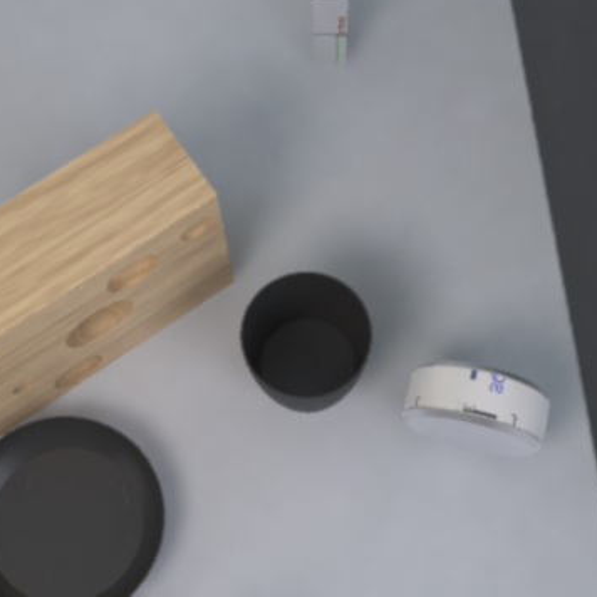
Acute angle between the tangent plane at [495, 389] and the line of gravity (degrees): 82
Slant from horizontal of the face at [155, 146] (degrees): 0
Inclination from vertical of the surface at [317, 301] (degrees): 7
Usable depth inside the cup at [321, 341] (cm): 7.3
